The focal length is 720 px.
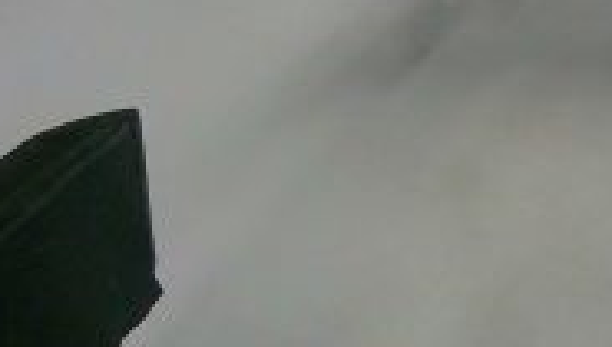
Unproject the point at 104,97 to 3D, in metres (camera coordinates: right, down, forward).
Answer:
(-0.087, -0.034, 0.334)

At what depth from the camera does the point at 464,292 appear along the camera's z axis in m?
0.26

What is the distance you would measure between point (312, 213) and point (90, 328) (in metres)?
0.21

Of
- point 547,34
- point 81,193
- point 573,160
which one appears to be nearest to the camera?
point 81,193

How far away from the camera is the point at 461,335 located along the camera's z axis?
0.823 feet

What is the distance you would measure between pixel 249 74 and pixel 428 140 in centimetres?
9.0

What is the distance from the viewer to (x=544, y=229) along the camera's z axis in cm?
27.7

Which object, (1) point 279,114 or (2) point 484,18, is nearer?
(1) point 279,114

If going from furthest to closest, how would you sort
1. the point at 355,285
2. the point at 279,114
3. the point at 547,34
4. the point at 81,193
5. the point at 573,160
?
the point at 547,34, the point at 279,114, the point at 573,160, the point at 355,285, the point at 81,193

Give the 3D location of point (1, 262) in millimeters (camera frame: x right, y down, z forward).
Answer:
(-26, 8, 69)

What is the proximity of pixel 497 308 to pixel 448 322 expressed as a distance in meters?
0.02

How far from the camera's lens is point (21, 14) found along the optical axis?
372mm

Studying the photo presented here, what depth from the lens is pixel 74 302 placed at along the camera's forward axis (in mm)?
80

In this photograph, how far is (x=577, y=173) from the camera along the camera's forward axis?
0.29 m

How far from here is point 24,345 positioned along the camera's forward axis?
0.240 feet

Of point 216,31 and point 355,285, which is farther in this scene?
point 216,31

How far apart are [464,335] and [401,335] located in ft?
0.07

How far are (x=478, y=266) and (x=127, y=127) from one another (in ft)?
0.67

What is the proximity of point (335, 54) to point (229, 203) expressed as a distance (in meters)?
0.10

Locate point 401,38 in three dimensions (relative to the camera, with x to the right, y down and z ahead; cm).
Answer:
(4.8, -6.8, 35.4)

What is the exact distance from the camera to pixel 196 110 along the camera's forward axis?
32.7cm

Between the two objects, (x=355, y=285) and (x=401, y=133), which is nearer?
(x=355, y=285)

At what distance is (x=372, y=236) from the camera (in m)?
0.28
